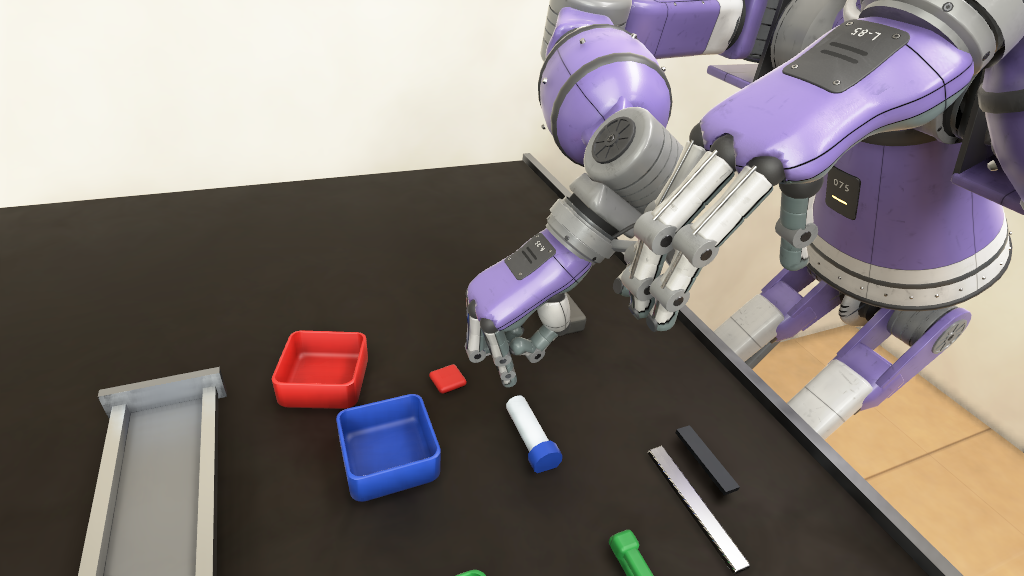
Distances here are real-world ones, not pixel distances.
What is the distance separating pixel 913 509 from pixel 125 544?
1.798 metres

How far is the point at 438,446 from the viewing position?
1.508 feet

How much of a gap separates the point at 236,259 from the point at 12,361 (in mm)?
240

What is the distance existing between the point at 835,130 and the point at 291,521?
1.452 feet

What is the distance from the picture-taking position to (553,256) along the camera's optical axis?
1.492 feet

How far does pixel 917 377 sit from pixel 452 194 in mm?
1885

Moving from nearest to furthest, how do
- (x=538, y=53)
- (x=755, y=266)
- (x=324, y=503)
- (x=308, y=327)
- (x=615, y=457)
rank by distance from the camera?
(x=324, y=503) < (x=615, y=457) < (x=308, y=327) < (x=538, y=53) < (x=755, y=266)

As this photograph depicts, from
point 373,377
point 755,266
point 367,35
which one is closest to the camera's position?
point 373,377

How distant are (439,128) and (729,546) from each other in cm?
86.2

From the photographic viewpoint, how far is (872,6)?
25.3 cm

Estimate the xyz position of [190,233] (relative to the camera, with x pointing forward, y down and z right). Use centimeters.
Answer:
(74.8, -7.3, -43.2)

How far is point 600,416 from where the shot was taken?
0.545 meters

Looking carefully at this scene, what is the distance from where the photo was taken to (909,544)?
45.0 cm

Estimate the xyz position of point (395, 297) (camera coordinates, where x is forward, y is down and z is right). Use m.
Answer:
(0.671, 0.011, -0.140)

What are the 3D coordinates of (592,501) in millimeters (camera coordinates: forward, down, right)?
(468, 180, 68)

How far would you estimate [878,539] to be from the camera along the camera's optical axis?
46.1 cm

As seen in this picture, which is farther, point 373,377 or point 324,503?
point 373,377

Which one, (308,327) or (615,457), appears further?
(308,327)

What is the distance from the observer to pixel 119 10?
2.566 ft

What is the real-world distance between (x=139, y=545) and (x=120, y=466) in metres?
0.076

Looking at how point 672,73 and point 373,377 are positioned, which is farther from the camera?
point 672,73

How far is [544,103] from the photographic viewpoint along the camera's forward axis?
1.706 ft

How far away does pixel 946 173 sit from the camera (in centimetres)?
67.0
